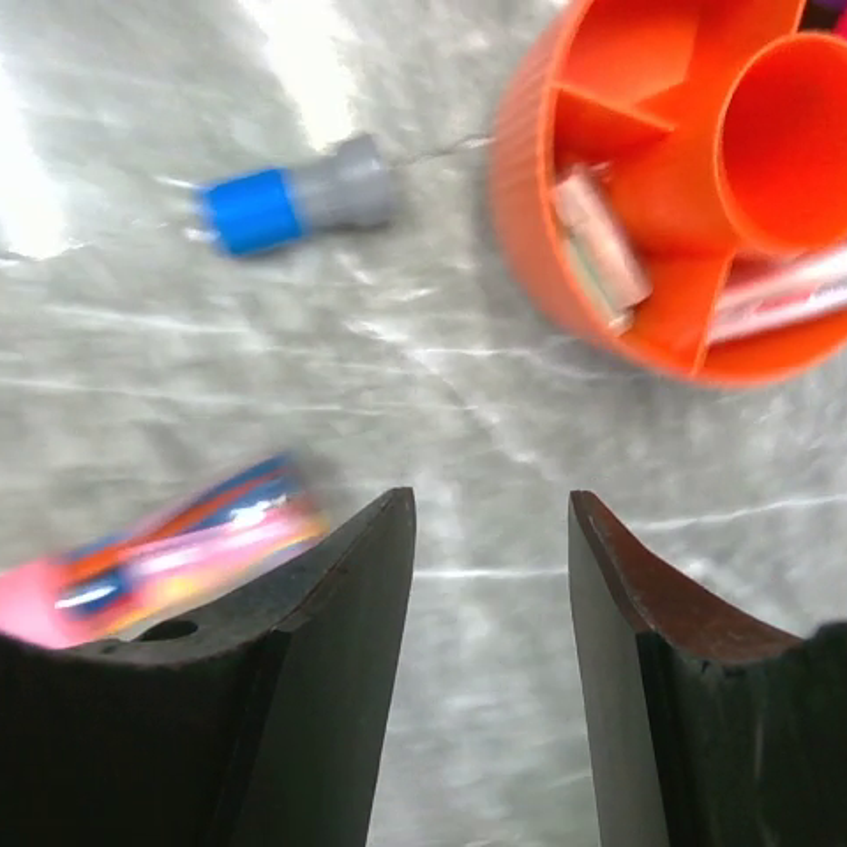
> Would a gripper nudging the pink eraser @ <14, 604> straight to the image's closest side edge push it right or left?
Left.
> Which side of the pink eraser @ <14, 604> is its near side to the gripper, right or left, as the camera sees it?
Right.
